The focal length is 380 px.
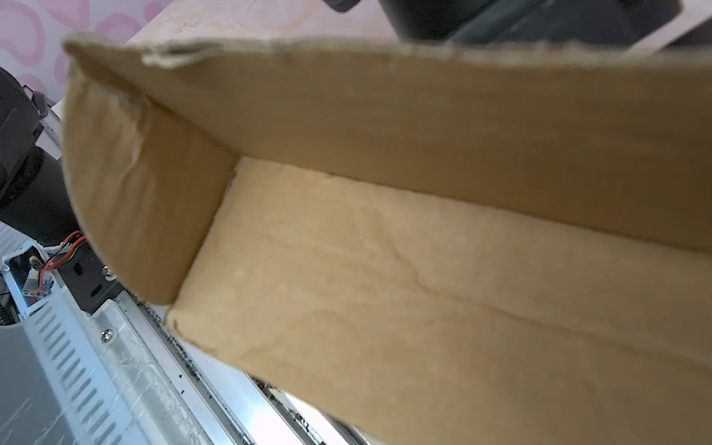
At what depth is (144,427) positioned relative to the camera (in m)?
0.243

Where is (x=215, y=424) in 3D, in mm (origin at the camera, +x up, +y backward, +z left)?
(-122, -234, 90)

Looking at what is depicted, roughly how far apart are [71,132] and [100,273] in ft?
0.933

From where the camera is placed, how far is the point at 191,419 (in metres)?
0.238

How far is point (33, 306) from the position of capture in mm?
329

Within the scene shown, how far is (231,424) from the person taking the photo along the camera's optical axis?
9.23 inches

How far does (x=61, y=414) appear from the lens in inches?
10.47

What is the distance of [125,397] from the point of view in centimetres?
25.9

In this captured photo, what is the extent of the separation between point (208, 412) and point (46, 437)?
0.419 feet

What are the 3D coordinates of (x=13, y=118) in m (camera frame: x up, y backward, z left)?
(0.068, -0.282, 0.246)

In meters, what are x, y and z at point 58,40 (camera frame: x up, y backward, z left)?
(0.234, -0.555, 0.414)

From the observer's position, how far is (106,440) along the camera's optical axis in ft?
0.808

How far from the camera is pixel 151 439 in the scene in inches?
9.39

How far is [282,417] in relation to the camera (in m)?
0.227
